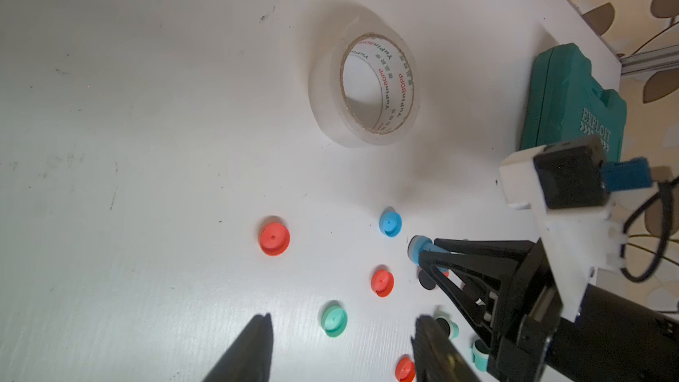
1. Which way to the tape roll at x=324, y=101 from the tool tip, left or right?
left
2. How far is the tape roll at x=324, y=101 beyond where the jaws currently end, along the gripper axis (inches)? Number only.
6.6
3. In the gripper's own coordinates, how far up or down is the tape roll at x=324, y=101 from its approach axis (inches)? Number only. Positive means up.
+1.5
